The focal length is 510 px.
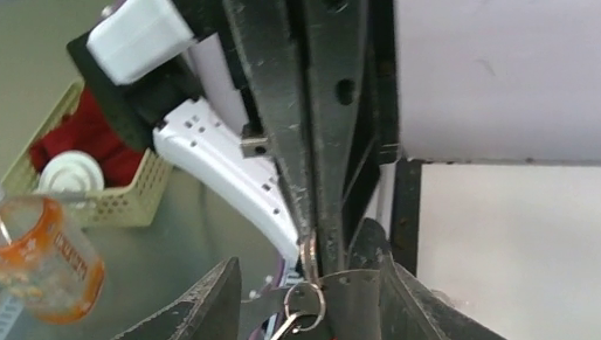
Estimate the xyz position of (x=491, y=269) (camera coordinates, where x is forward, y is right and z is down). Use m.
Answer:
(0.580, 0.226, 0.117)

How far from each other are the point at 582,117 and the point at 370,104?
0.596 metres

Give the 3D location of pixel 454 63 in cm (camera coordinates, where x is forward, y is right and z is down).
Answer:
(67.3, 20.4, -13.9)

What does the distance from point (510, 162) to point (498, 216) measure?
0.519ft

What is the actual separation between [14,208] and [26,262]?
5.9cm

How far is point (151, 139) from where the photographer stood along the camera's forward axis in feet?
1.684

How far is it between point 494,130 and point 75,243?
1.909ft

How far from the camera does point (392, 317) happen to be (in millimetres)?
119

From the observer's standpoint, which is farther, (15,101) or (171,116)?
(15,101)

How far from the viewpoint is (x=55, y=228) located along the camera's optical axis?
21.95 inches

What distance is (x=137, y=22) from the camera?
1.321 feet

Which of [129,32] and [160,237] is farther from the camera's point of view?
[160,237]

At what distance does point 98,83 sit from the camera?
487 millimetres

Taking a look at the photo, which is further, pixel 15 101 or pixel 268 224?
pixel 15 101

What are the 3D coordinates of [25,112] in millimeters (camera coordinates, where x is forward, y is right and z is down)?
(1175, -627, -129)

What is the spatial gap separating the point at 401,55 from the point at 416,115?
10.0 centimetres

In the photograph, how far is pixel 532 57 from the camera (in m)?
0.646

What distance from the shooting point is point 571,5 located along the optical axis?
59.3 centimetres

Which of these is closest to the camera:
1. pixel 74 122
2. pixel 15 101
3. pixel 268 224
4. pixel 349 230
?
pixel 349 230

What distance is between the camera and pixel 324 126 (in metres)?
0.191

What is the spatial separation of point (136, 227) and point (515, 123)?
1.836 ft

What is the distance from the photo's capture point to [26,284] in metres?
0.547

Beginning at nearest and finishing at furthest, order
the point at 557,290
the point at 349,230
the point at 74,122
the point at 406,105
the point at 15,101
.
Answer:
1. the point at 349,230
2. the point at 557,290
3. the point at 406,105
4. the point at 74,122
5. the point at 15,101
